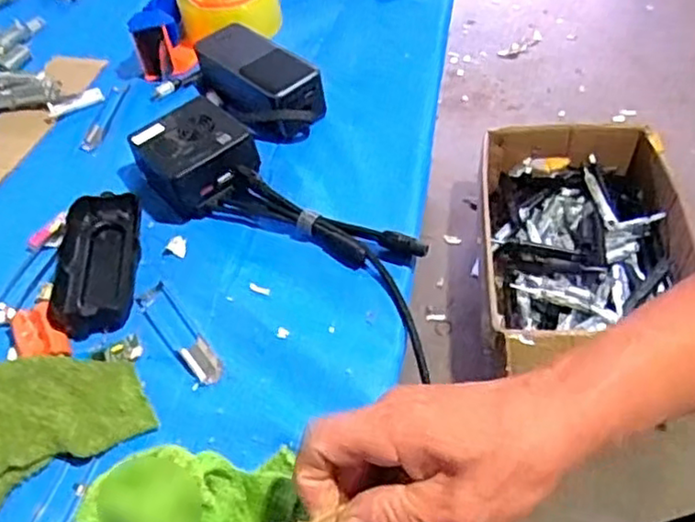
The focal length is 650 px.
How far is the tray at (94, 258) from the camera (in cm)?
47.2
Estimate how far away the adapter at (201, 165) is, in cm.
52.5
